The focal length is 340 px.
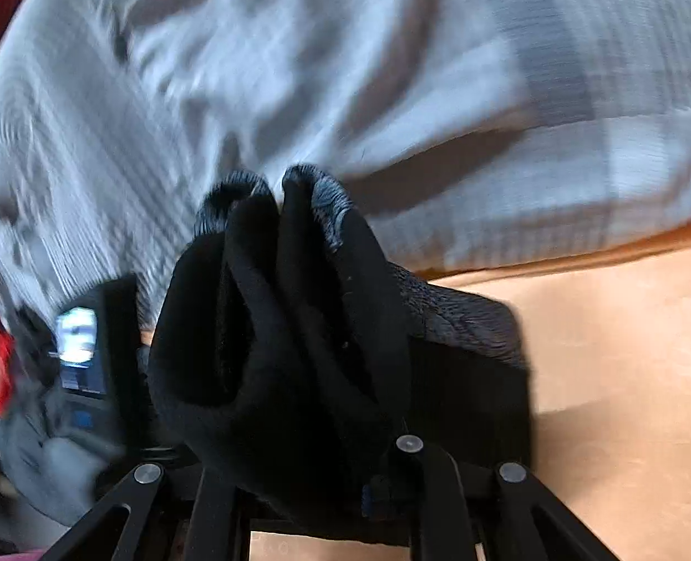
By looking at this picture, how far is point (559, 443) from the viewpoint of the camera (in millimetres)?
194

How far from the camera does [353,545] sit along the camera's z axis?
0.672ft

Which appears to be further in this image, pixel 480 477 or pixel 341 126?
pixel 341 126

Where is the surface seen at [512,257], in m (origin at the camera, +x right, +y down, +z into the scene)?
(0.132, -0.019, 0.245)

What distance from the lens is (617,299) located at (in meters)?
0.218

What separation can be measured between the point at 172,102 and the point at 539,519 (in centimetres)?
30.3

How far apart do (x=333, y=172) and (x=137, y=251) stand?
244 mm

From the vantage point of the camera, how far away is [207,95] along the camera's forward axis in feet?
0.659

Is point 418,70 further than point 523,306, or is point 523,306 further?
point 523,306

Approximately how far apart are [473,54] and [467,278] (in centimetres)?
18.1

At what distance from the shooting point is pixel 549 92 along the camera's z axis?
0.147 m

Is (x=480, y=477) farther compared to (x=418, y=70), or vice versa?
(x=418, y=70)

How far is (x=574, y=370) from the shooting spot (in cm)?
21.5

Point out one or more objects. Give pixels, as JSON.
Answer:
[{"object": "sheet", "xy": [640, 415]}, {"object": "black pants", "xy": [291, 348]}, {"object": "lit screen", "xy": [80, 343]}]

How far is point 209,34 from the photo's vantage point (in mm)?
173

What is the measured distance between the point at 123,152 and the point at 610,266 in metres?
0.453

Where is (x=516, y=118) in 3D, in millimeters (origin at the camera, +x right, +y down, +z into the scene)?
(99, -93, 163)

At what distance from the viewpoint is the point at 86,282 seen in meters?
0.385
